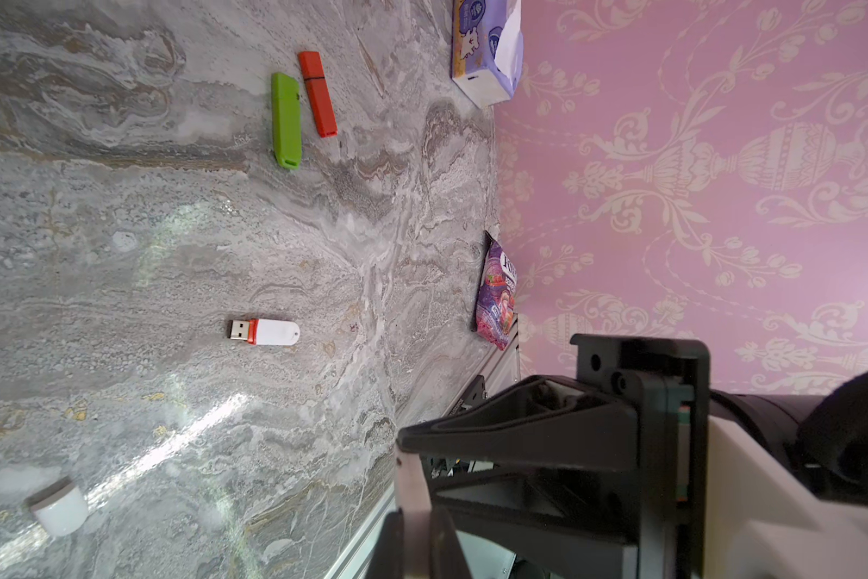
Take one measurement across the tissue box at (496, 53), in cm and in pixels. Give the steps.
Actual span ≈ 9.1 cm
Edges: (452, 53), (522, 53)
Span in pixels = 522 - 452 = 70 px
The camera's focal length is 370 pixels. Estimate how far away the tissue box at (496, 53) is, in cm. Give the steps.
Distance = focal length × actual span / span in pixels = 370 × 9.1 / 70 = 48.1 cm
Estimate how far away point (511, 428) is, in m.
0.129
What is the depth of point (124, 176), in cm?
19.1
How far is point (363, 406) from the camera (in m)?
0.373
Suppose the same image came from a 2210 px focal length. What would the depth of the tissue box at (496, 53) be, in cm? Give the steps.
Distance = focal length × actual span / span in pixels = 2210 × 9.1 / 70 = 287.3 cm
